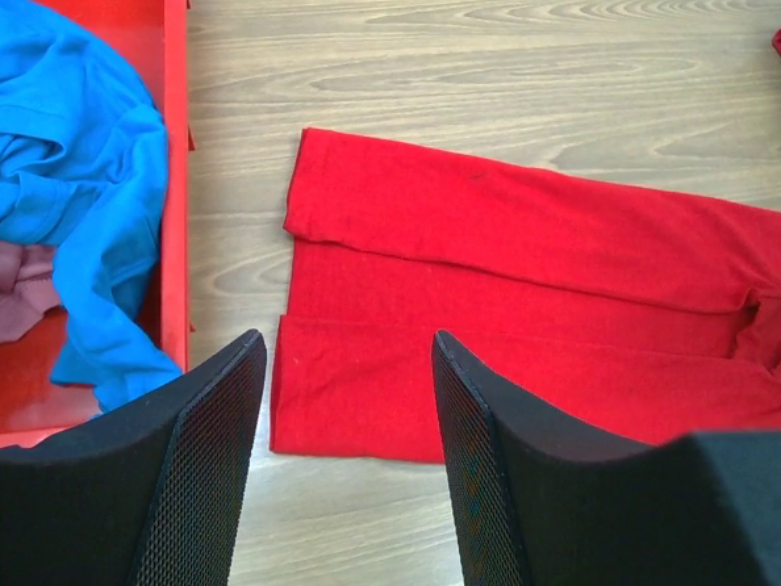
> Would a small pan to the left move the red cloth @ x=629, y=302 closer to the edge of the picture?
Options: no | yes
yes
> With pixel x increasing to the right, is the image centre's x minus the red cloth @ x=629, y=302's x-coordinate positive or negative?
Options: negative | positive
negative
